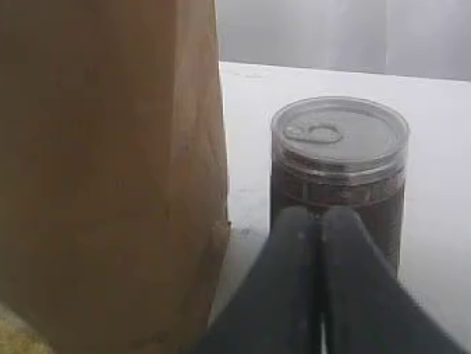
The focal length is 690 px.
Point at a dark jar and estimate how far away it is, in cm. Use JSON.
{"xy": [337, 172], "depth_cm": 34.3}
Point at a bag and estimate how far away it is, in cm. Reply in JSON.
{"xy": [29, 82], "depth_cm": 26.5}
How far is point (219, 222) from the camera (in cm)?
45.6
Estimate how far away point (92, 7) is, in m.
0.252
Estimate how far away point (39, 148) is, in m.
0.280
